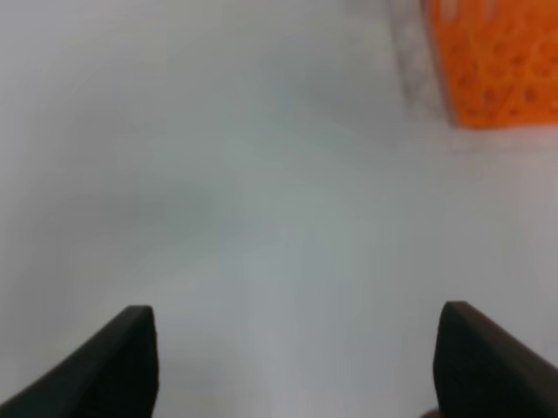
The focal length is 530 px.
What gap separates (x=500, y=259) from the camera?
1.239ft

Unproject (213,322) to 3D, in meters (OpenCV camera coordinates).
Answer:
(-0.046, 0.071, 0.342)

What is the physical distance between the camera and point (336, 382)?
328 mm

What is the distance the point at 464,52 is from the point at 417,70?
1.58 inches

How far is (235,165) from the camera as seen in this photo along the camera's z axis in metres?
0.406

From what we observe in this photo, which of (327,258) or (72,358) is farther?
(327,258)

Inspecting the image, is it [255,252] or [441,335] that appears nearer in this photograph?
[441,335]

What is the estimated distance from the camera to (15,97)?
42.7 cm

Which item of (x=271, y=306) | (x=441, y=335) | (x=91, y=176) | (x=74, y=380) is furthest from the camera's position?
(x=91, y=176)

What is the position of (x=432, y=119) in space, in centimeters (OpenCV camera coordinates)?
(12.2, -7.6, 43.8)

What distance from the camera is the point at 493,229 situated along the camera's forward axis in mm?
390

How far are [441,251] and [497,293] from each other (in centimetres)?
4.6

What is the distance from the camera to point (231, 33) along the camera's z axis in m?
0.475

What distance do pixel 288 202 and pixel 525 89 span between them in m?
0.203

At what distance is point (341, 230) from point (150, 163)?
0.153 metres

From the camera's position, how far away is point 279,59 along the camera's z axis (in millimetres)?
462

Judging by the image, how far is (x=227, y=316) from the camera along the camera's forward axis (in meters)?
0.345

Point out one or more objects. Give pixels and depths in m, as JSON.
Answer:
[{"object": "rack", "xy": [496, 60], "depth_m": 0.417}]
